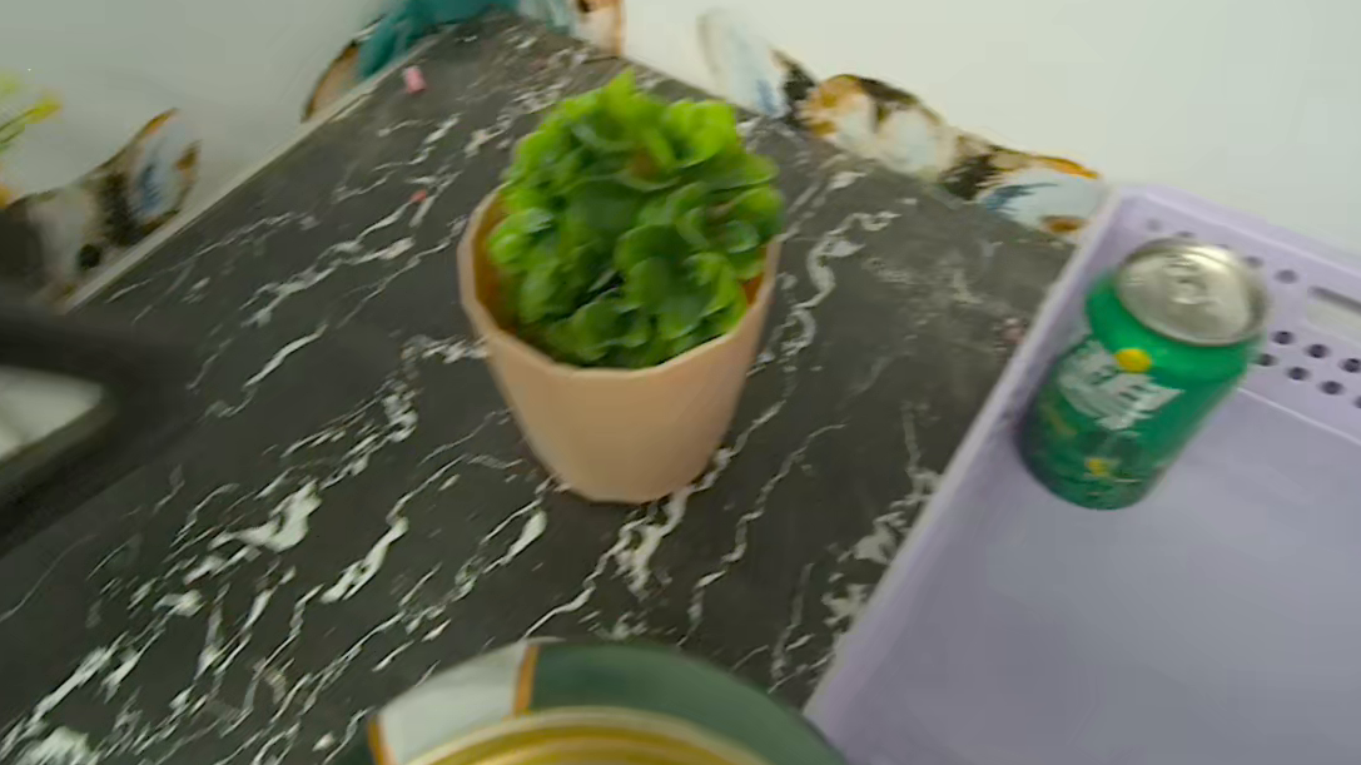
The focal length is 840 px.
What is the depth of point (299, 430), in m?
0.492
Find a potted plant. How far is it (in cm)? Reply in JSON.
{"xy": [630, 223], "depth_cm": 35.1}
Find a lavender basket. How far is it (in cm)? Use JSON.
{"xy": [1347, 750], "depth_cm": 34.4}
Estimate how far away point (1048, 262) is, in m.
0.512
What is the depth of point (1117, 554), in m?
0.402
